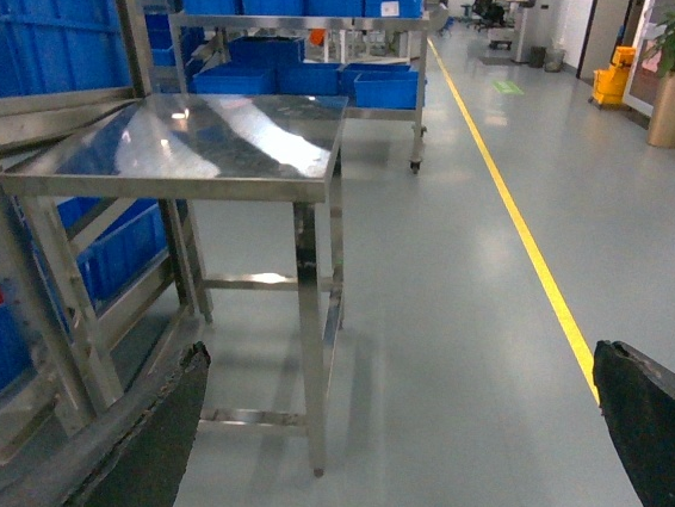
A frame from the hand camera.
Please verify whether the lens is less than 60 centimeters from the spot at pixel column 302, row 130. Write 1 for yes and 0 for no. 0
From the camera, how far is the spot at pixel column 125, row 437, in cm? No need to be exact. 7 centimeters
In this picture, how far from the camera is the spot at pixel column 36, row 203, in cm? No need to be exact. 84 centimeters
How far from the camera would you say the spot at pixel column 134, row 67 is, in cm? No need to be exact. 129 centimeters
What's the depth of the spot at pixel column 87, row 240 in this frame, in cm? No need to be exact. 97 centimeters
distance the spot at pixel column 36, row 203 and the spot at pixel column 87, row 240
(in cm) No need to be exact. 15 centimeters
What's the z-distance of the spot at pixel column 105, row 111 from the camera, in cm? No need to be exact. 116 centimeters
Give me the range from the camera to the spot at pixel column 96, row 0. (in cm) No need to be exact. 122 centimeters
